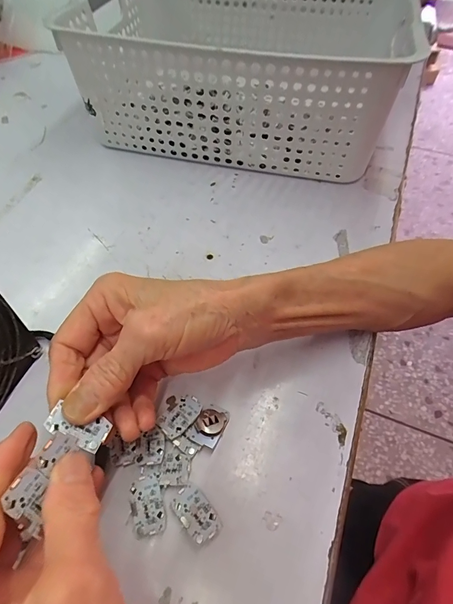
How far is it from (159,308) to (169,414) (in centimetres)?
8.6

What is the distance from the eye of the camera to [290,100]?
32.3 cm

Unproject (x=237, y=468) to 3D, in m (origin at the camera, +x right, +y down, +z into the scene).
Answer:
(0.006, 0.103, 0.224)

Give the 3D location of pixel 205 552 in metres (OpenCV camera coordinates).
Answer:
(-0.012, 0.137, 0.198)

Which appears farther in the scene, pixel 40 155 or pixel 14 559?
pixel 40 155

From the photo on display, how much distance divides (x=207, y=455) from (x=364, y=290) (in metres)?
0.149

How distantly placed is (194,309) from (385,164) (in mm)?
342

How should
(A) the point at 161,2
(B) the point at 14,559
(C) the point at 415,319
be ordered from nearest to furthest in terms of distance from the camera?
(B) the point at 14,559 < (C) the point at 415,319 < (A) the point at 161,2

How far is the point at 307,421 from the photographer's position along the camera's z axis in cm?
24.3

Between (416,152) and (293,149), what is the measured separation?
6.322ft

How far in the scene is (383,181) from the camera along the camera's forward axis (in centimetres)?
39.7

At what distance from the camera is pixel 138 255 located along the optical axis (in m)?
0.330

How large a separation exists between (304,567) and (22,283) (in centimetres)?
29.2

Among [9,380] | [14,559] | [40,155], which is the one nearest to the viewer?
[14,559]

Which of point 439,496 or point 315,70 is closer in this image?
point 315,70

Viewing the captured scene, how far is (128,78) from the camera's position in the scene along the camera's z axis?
348mm

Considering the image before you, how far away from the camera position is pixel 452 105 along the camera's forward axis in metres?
2.311

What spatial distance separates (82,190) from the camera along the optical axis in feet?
1.252

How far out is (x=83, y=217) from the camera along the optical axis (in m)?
0.358

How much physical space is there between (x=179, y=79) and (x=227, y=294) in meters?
0.248

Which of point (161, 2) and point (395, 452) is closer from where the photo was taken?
point (161, 2)

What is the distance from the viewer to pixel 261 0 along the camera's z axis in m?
0.488

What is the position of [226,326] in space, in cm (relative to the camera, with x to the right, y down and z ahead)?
(0.0, 1.3, 19.8)
